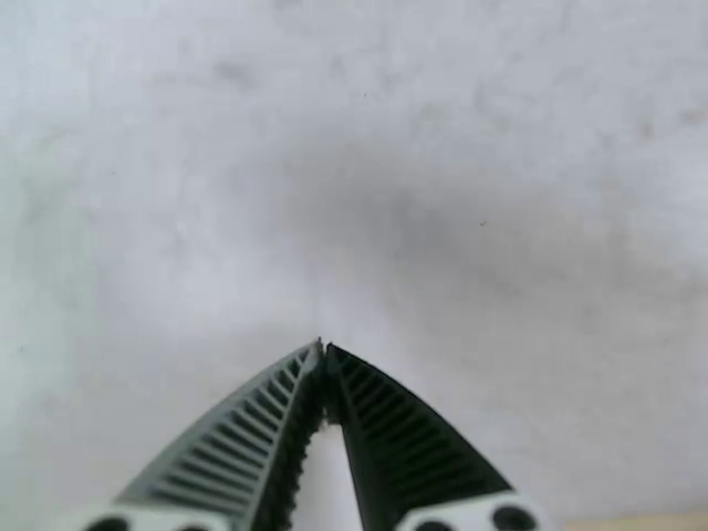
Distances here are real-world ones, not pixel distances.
measured distance point (601, 187) to point (149, 215)	13.1 cm.
est. distance point (258, 28) to point (545, 415)	14.3 cm.
camera depth of point (675, 377)	12.7 cm.
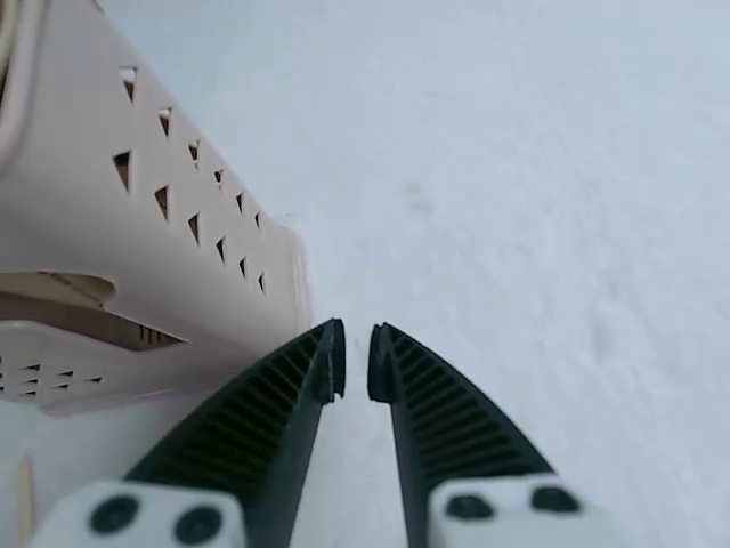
measured distance point (540, 25) to point (350, 246)	16.2 cm.
est. distance point (81, 465) to point (643, 472)	24.6 cm.
camera depth of point (540, 25)	28.4 cm.
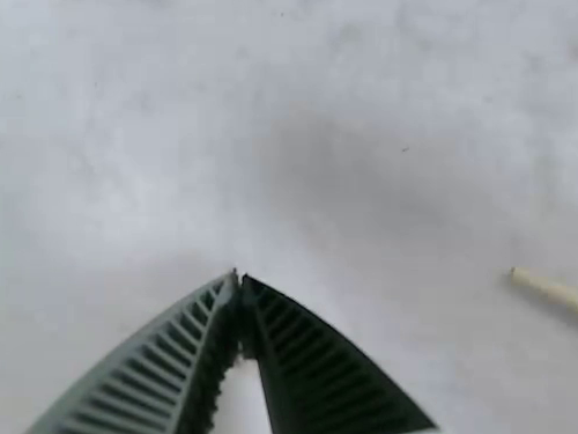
measured distance point (220, 27) to point (388, 78)	5.1 cm.
est. distance point (290, 8) to point (160, 425)	11.6 cm.
camera depth of point (220, 27)	15.1 cm.
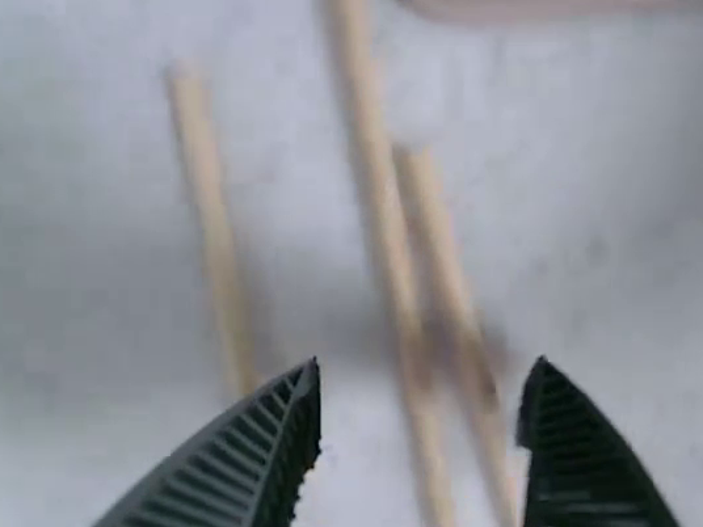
measured distance point (400, 206) to point (472, 106)	2.4 cm.
est. distance point (493, 477) to point (350, 91)	9.4 cm.
camera depth of point (350, 91)	11.7 cm.
